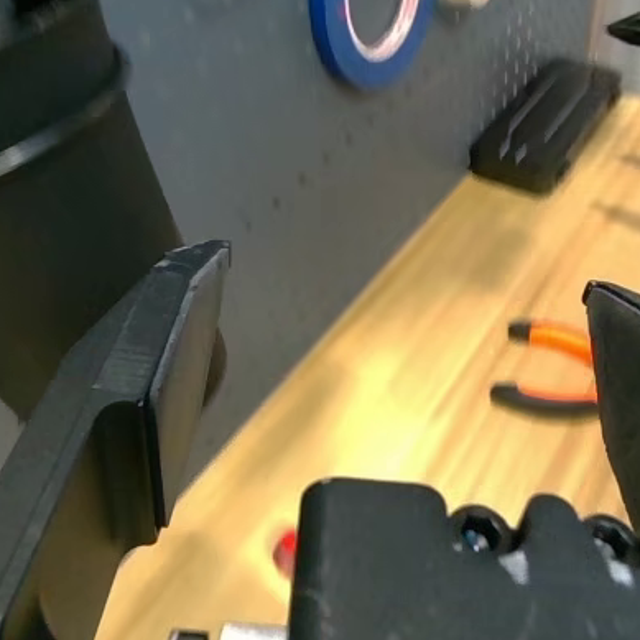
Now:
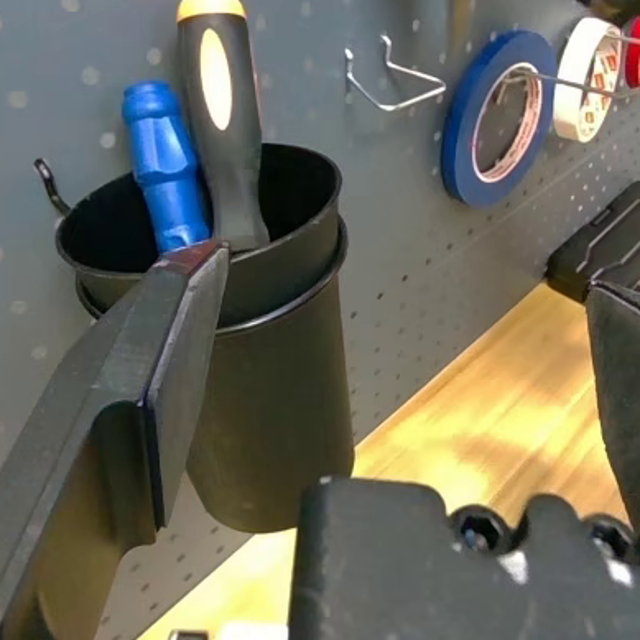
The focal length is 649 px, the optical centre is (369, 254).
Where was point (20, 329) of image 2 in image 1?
out of view
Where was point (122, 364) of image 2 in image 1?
on the gripper
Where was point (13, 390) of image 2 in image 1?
out of view
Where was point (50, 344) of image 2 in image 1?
out of view
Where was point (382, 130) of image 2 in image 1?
out of view
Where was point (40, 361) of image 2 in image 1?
out of view
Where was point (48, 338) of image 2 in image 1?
out of view
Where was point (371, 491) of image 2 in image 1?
on the gripper
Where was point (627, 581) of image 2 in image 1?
on the gripper
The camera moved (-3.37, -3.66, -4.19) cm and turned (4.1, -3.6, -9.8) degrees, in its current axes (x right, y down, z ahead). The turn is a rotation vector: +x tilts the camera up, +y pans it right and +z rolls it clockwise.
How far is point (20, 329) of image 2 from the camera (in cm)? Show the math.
Same point in image 1: out of view, so can't triangulate
Depth ≈ 23.9 cm
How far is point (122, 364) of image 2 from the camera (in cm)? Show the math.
Same point in image 1: it moves with the camera, so can't triangulate
Depth ≈ 8.2 cm
